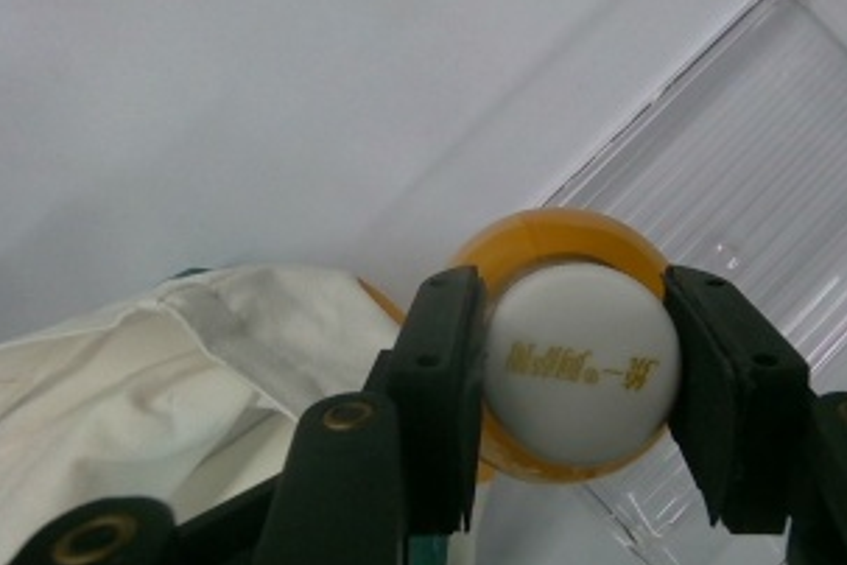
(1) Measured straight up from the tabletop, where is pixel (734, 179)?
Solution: It's 0 millimetres up.
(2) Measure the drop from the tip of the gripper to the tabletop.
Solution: The drop is 178 millimetres.
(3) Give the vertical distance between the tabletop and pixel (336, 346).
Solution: It's 85 millimetres up.
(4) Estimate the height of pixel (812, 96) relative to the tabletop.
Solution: It's 0 millimetres up.
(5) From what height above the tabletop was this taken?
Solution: It's 290 millimetres up.
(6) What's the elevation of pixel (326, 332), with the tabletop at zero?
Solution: It's 83 millimetres up.
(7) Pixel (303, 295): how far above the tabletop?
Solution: Its height is 78 millimetres.
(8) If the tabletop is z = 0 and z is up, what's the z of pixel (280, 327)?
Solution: It's 90 millimetres up.
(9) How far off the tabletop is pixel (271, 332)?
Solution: It's 93 millimetres up.
